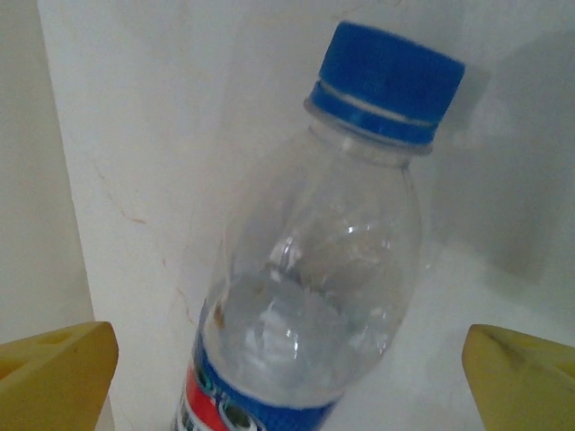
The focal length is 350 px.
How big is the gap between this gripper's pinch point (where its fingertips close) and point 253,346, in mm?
10

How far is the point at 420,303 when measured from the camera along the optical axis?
12.1 centimetres

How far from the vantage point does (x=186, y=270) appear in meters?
0.194

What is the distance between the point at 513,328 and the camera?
0.106m

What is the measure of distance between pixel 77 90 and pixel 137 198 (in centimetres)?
7.4

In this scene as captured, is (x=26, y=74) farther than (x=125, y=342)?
No

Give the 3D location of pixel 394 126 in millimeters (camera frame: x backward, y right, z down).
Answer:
(-76, 24, -19)

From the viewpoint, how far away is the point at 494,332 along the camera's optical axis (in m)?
0.085

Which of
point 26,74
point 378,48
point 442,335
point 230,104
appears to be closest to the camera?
point 378,48

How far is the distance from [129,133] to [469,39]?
16.3 centimetres

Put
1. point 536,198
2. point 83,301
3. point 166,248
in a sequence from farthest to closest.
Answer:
point 83,301 → point 166,248 → point 536,198

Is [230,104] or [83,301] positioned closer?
[230,104]

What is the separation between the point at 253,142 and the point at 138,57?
3.04 inches

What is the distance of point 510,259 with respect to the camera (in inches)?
3.99

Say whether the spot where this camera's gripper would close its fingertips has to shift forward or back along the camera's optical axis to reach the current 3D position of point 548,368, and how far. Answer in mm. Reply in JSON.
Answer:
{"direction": "back", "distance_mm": 26}

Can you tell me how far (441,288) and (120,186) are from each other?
179mm

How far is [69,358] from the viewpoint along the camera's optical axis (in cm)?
7.6

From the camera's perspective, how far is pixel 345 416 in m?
0.157

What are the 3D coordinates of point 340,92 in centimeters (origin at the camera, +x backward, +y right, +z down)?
(-7.8, 1.2, -2.7)

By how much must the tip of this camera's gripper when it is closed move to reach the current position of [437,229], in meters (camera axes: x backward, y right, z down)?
(-0.017, 0.046, -0.029)

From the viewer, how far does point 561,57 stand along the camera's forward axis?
0.083m

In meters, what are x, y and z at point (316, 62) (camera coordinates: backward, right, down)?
(-0.118, 0.010, -0.051)

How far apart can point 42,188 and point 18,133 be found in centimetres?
4.2

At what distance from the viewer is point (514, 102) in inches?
3.56

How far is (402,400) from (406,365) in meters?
0.017

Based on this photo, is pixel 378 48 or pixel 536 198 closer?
pixel 378 48

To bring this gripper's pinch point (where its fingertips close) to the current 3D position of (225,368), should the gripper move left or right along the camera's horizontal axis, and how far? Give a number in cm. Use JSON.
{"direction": "left", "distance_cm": 1.9}
